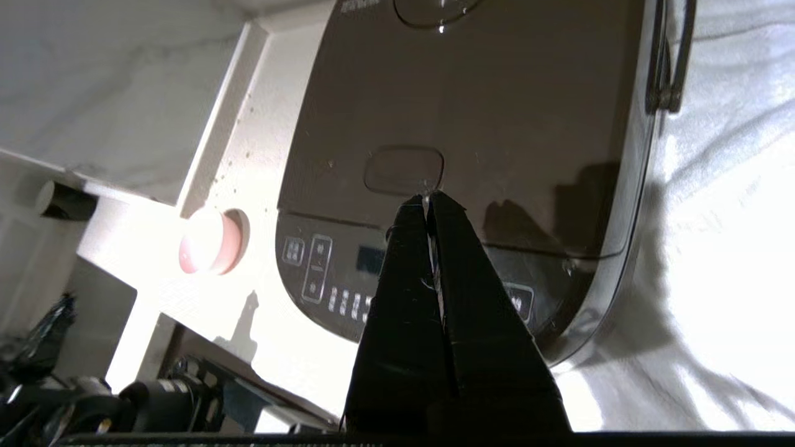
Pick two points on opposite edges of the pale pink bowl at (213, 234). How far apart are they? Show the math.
Actual span ≈ 10.9 cm
Opposite edges: (201, 272), (220, 213)
Span in the image = √((220 − 201)² + (272 − 213)²) = 62 px
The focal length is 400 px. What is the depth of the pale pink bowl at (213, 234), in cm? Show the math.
Depth = focal length × actual span ÷ span in the image = 400 × 10.9 ÷ 62 = 70.3 cm
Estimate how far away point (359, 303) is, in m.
0.260
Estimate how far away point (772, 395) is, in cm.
27.8
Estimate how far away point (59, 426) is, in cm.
41.6
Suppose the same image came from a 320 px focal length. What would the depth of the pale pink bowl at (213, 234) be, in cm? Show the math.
Depth = focal length × actual span ÷ span in the image = 320 × 10.9 ÷ 62 = 56.3 cm
